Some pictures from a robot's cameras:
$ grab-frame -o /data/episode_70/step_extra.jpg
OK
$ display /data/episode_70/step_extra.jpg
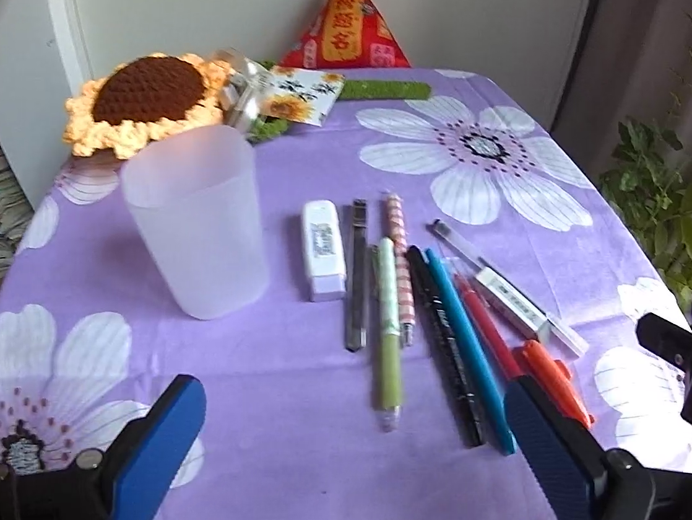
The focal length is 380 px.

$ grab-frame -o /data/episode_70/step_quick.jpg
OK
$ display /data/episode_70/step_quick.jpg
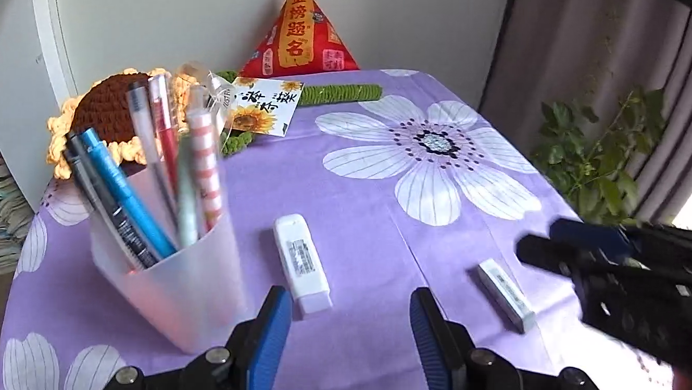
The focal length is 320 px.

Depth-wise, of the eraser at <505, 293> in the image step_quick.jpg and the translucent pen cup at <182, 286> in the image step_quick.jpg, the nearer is the translucent pen cup.
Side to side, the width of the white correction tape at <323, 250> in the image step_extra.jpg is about 26 mm.
